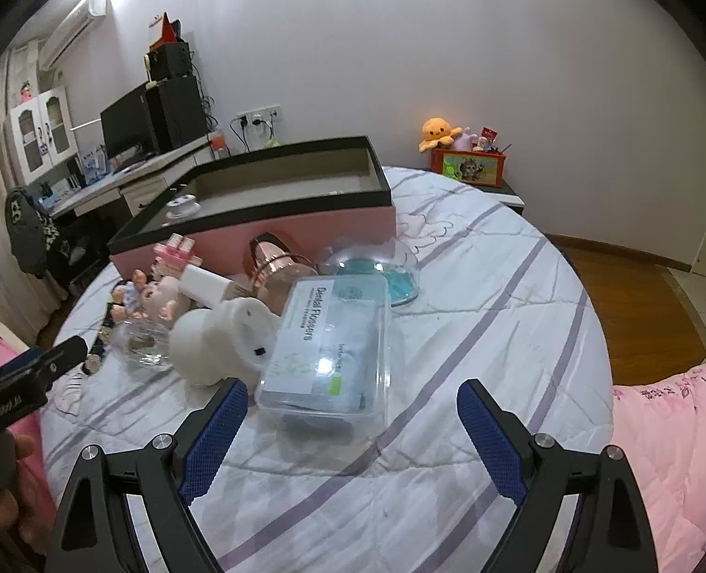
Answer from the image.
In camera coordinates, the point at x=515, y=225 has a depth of 27cm.
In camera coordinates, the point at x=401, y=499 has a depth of 10cm.
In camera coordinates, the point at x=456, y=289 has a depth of 20cm.
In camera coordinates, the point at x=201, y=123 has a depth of 118cm.
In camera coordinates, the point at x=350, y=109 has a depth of 121cm.
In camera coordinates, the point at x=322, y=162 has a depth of 39cm.
